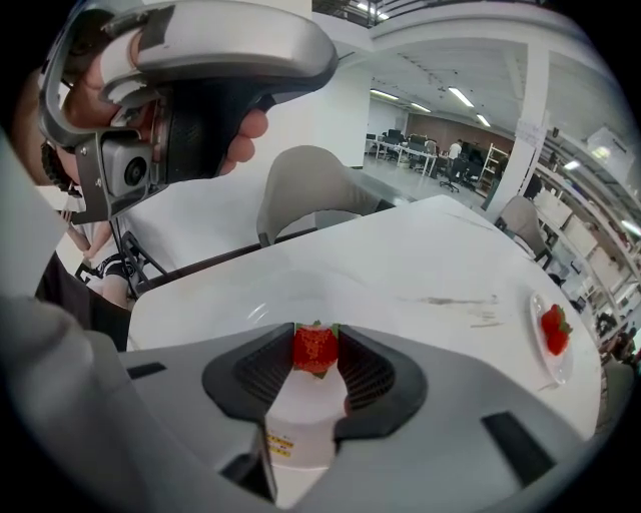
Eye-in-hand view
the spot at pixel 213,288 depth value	151 mm
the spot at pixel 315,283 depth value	158 mm
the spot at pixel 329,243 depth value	201 mm
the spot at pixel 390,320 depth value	127 mm
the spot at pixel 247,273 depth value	166 mm
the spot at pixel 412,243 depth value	201 mm
